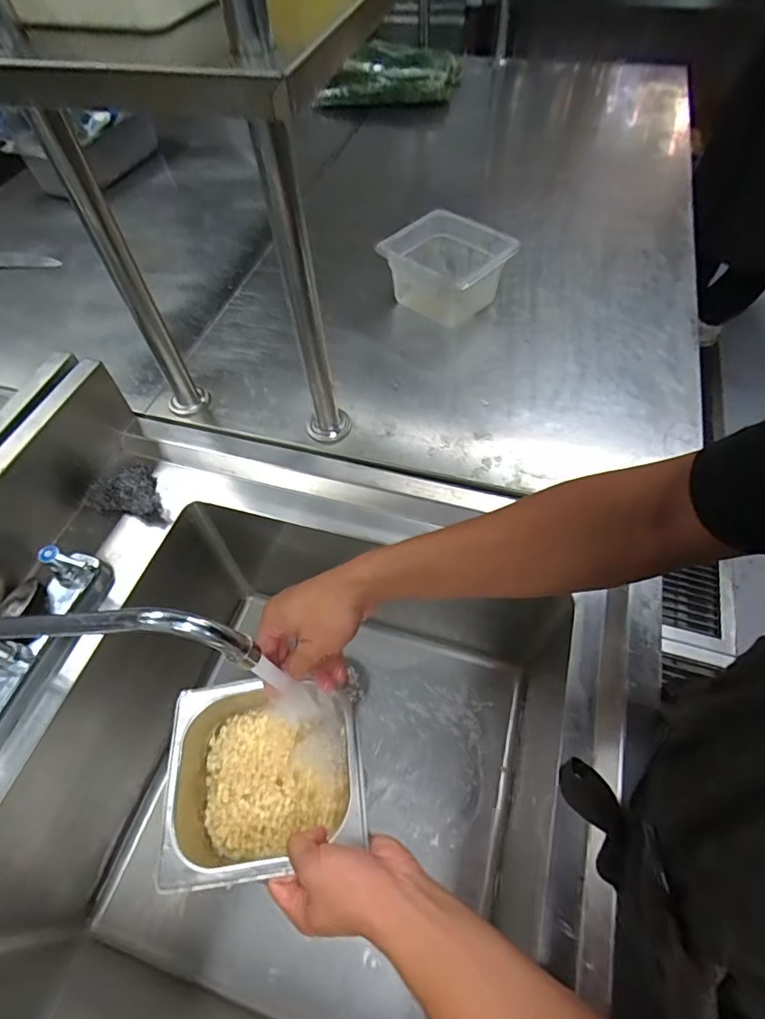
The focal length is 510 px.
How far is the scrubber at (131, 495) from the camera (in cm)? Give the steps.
Opposite edges: (83, 498), (169, 518)
Actual size ≈ 11.8 cm
Size in the image = √((169 − 83)² + (518 − 498)²) = 88 px
Depth = focal length × actual size ÷ size in the image = 510 × 11.8 ÷ 88 = 68.4 cm
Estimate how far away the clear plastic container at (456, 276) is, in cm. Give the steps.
Opposite edges: (378, 243), (493, 300)
Actual size ≈ 20.4 cm
Size in the image = √((493 − 378)² + (300 − 243)²) = 128 px
Depth = focal length × actual size ÷ size in the image = 510 × 20.4 ÷ 128 = 81.3 cm
